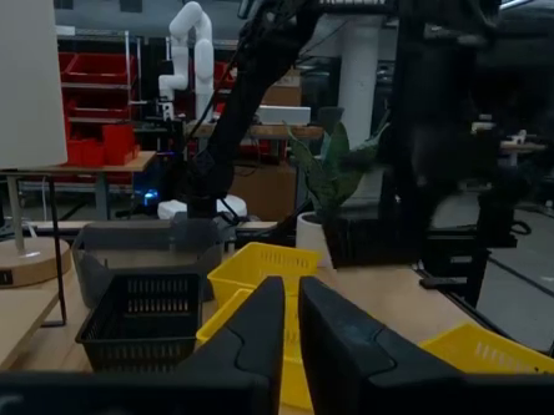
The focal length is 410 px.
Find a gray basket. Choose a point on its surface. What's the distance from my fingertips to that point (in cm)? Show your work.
Where the fingertips would meet: pixel (297, 298), depth ≈ 11.0 cm
Gray basket: pixel (122, 248), depth ≈ 72.6 cm
Ahead = object depth − fingertip depth = 72.6 − 11.0 = 61.6 cm
Right of the fingertips ≈ -25.8 cm
Down from the fingertips ≈ 1.7 cm
Straight-line distance = √(ahead² + right² + down²) = √(61.6² + (-25.8)² + 1.7²) = 66.8 cm
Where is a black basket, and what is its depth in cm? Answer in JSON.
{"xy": [152, 317], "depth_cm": 50.8}
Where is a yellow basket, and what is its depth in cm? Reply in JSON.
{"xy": [479, 353], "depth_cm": 38.3}
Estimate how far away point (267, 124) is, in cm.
224.5
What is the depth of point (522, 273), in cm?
266.4
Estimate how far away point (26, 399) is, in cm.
3.4
